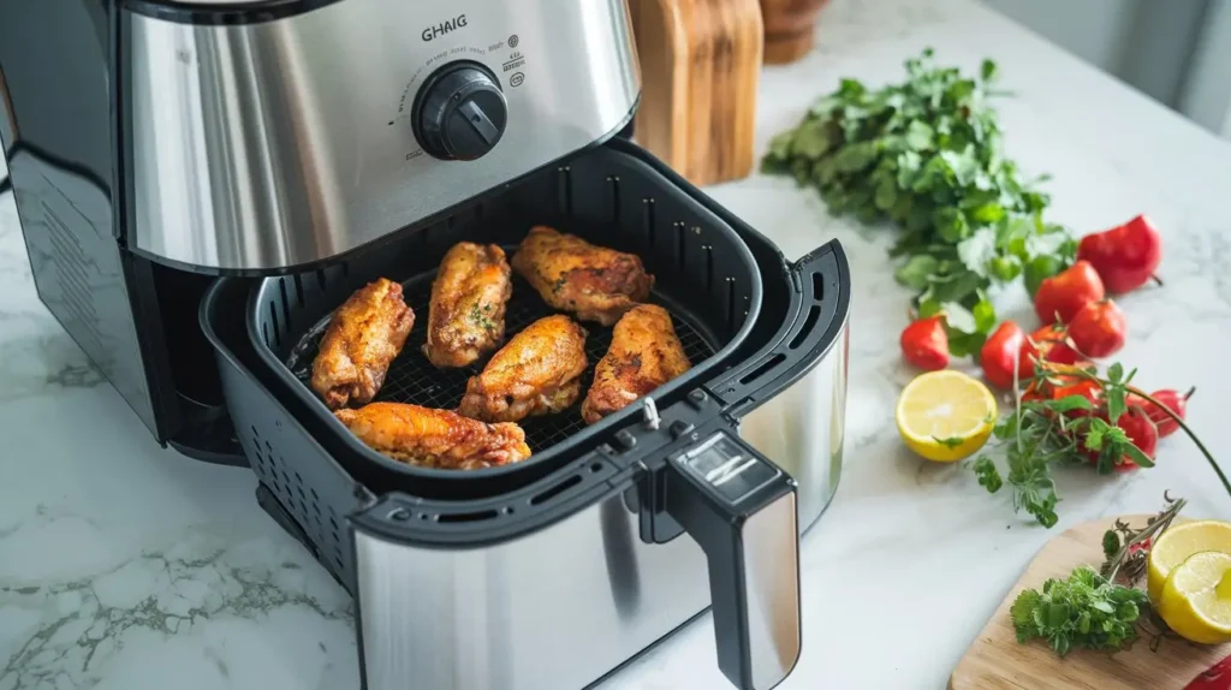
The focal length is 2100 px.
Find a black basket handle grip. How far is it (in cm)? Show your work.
Location: (742, 553)
Endpoints: (715, 433), (772, 686)
Span in the image = sqrt((772 - 715)**2 + (686 - 433)**2) = 259 px
Actual span ~ 10.3 cm
Depth = focal length * actual span / span in the image = 2100 * 10.3 / 259 = 83.5 cm
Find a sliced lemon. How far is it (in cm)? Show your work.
Location: (945, 415)
Endpoints: (893, 417), (994, 412)
Span in the image = sqrt((994 - 893)**2 + (417 - 412)**2) = 101 px
Actual span ~ 5.0 cm
Depth = focal length * actual span / span in the image = 2100 * 5.0 / 101 = 104.0 cm
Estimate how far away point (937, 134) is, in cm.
118.5
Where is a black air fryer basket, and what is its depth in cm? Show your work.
Location: (570, 459)
Endpoints: (241, 429), (846, 311)
Span in the image = sqrt((846 - 241)**2 + (429 - 311)**2) = 616 px
Actual span ~ 27.6 cm
Depth = focal length * actual span / span in the image = 2100 * 27.6 / 616 = 94.1 cm
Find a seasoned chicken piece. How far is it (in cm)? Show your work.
Location: (434, 436)
Endpoints: (334, 415), (528, 452)
Span in the image = sqrt((528 - 334)**2 + (452 - 415)**2) = 197 px
Actual span ~ 8.7 cm
Depth = focal length * actual span / span in the image = 2100 * 8.7 / 197 = 92.7 cm
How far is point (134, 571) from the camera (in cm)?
98.2
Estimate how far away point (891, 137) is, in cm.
118.0
